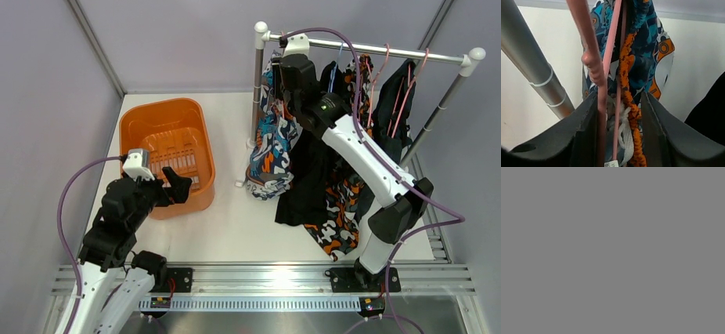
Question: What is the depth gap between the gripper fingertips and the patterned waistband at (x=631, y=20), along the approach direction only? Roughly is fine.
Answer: approximately 45 mm

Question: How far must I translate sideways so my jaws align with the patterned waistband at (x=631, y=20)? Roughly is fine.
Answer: right: 7 mm

